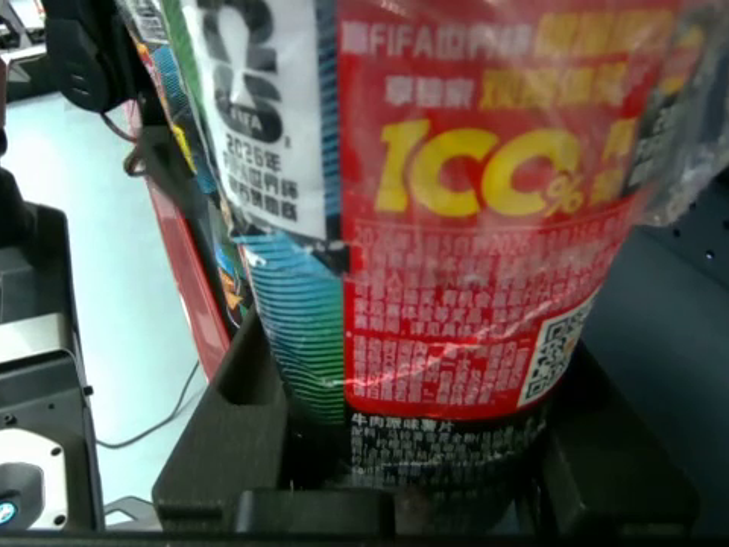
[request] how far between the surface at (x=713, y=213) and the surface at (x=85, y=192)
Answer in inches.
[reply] Around 84.5 in, point to point.
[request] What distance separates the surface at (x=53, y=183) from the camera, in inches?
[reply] 80.1 in, roughly.
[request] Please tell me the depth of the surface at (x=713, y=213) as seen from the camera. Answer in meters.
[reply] The depth is 0.322 m.
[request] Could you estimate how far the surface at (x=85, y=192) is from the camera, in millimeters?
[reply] It's about 1969 mm away.
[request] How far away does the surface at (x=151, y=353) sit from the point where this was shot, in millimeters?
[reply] The surface at (x=151, y=353) sits about 1414 mm away.
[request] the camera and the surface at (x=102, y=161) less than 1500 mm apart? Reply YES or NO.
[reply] NO
